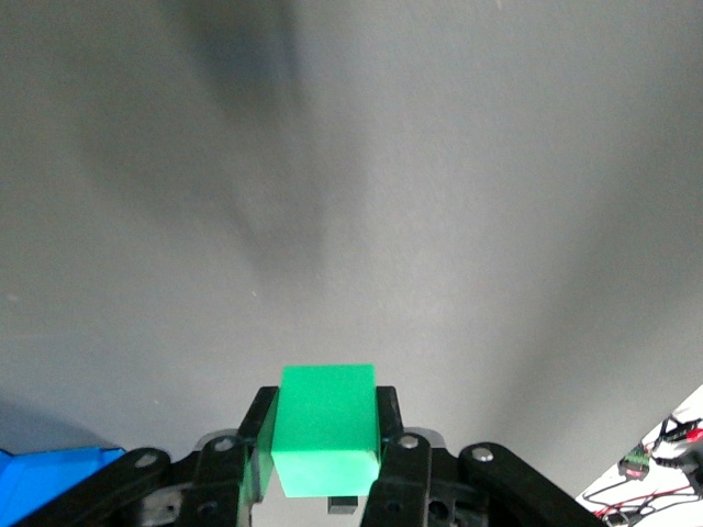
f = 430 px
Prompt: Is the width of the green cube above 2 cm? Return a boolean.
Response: true

